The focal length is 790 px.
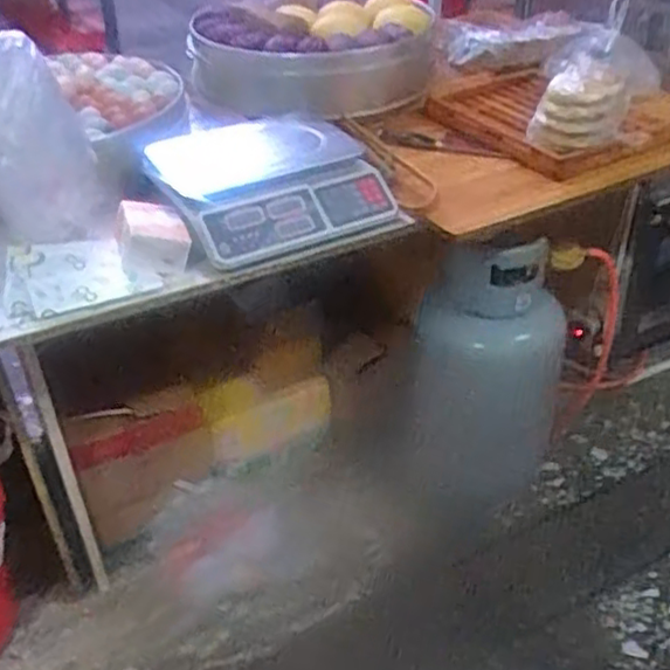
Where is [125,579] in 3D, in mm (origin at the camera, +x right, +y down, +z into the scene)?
(-450, 526, 1691)

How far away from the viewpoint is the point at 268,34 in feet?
5.209

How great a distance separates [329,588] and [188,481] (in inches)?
15.10

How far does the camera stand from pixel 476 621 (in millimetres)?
1625

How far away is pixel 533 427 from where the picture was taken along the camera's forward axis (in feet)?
5.682

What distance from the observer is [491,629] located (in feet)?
5.257

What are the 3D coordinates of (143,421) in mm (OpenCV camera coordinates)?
(-391, 176, 1604)

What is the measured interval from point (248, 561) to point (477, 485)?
21.65 inches

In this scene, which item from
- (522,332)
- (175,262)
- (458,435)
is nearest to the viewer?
(175,262)

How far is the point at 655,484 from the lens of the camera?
6.212 ft

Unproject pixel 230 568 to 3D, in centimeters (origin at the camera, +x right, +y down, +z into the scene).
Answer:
(-22.6, 50.7, 170.7)

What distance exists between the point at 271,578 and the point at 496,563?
19.33 inches

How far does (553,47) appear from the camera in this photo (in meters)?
1.655

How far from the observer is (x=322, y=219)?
1.305 meters

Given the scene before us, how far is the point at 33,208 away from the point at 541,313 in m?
0.950

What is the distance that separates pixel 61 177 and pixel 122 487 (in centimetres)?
76.2

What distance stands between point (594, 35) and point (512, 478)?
3.121 ft

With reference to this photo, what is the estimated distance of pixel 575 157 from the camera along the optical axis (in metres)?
1.386

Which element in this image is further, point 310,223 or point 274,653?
point 274,653

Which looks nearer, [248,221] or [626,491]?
[248,221]

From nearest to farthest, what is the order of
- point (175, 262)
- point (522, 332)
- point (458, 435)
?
point (175, 262)
point (522, 332)
point (458, 435)

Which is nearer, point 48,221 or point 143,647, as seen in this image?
point 48,221

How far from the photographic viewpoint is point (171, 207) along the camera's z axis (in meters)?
1.269
